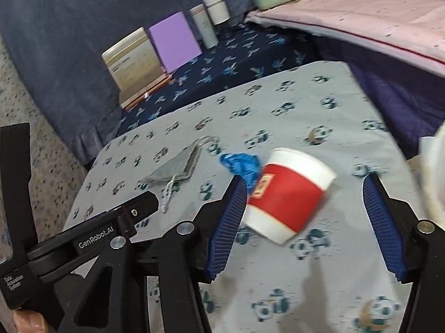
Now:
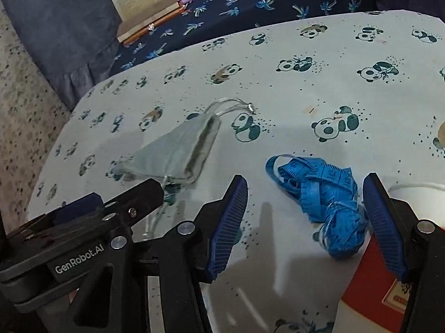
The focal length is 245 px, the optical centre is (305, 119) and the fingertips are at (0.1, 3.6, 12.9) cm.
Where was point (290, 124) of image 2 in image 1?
[234, 143]
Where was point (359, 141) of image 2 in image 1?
[267, 145]
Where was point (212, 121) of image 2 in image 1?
[196, 148]
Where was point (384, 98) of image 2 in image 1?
[283, 123]
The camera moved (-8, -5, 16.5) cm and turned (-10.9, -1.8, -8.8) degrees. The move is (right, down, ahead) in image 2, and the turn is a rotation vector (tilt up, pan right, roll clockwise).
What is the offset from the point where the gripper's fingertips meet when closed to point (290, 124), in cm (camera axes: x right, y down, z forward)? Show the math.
Match in image 1: (234, 143)
Lens distortion: too large to triangulate
Depth: about 19.1 cm
Right of the camera = (x - centre x) * depth / focal length = (290 - 305) * 19.1 / 245 = -1.2 cm
Down from the camera = (y - centre y) * depth / focal length = (124 - 119) * 19.1 / 245 = 0.4 cm
Offset = (right, down, depth) - fingertips = (-1.2, 0.4, 19.1) - (0.1, 3.6, 12.9) = (-1.3, -3.2, 6.2) cm
Between the fingers? no
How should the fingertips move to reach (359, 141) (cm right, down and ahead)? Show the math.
Match in image 1: (267, 145)
Lens distortion: small
Without the rotation = (267, 145) rotated by (10.9, 1.8, 8.8) degrees = (275, 93)
Parallax in x = 275 - 359 = -84 px
Pixels from centre = 275 - 305 = -30 px
Depth = (focal length * move right - pixels from centre * move ahead) / parallax = (245 * (-8) - (-30) * 16.5) / (-84) = (-1960 - (-495)) / (-84) = -1465 / (-84) = 17.4 cm
Right of the camera = (x - centre x) * depth / focal length = (359 - 305) * 17.4 / 245 = 3.8 cm
Down from the camera = (y - centre y) * depth / focal length = (141 - 119) * 17.4 / 245 = 1.6 cm
Offset = (right, down, depth) - fingertips = (3.8, 1.6, 17.4) - (0.1, 3.6, 12.9) = (3.7, -2.0, 4.5) cm
Between the fingers? no
